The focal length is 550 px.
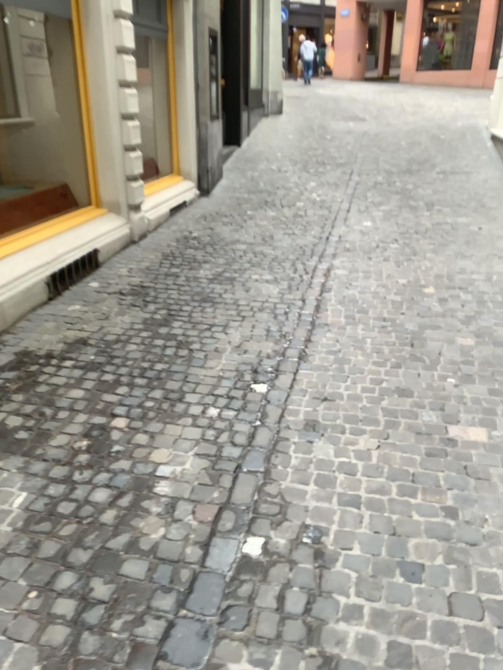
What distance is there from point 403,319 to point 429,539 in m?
2.06

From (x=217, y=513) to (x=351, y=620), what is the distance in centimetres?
67

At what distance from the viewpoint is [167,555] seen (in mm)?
2020

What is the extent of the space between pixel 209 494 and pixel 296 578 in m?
0.55

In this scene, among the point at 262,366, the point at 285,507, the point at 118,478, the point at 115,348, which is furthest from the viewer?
the point at 115,348

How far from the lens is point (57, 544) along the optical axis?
206 centimetres

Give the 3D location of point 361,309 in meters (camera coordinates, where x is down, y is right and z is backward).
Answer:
(-0.14, 0.82, -4.08)

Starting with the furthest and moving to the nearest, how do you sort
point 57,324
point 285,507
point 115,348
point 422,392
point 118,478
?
point 57,324
point 115,348
point 422,392
point 118,478
point 285,507

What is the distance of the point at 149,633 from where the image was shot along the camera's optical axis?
1.71 metres

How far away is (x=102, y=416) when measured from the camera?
285 centimetres

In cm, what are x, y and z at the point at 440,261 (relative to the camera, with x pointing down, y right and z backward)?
(-58, 168, -488)

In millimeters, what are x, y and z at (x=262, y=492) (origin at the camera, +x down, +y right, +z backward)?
(696, 49, -2330)

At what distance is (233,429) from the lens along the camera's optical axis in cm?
275

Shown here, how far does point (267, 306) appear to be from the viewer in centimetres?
416

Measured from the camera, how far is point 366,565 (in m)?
1.96

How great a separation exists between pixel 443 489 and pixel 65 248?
3.57 metres

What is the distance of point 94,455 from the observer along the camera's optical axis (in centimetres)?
255

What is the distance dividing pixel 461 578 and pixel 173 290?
122 inches

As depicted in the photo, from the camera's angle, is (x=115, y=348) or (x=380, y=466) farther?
(x=115, y=348)

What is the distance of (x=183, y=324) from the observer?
385 cm

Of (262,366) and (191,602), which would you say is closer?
(191,602)

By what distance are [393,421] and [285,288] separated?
188 cm

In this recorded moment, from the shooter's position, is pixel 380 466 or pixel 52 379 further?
pixel 52 379
